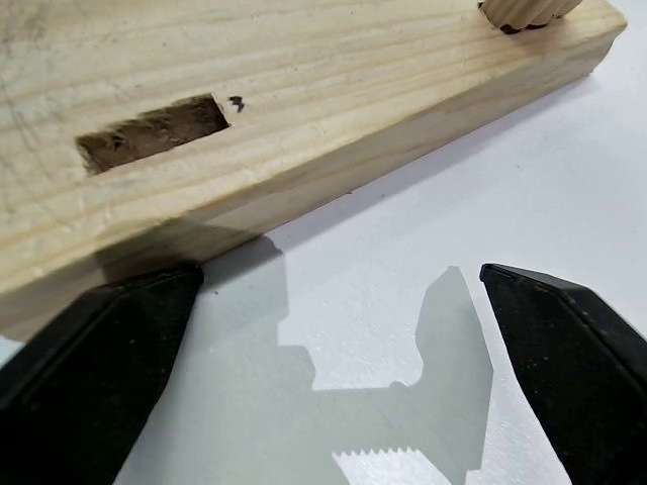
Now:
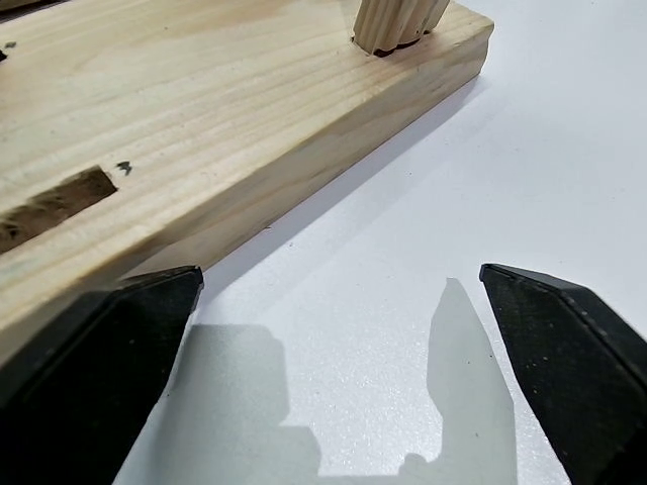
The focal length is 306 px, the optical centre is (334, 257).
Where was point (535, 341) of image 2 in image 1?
on the gripper
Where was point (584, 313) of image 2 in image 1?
on the gripper
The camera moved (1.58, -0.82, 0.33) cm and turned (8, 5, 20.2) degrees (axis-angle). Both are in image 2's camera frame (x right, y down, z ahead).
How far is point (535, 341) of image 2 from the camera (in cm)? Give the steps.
In image 1: it moves with the camera, so can't triangulate
Depth ≈ 7.3 cm
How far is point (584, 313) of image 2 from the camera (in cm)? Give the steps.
In image 1: it moves with the camera, so can't triangulate
Depth ≈ 5.5 cm
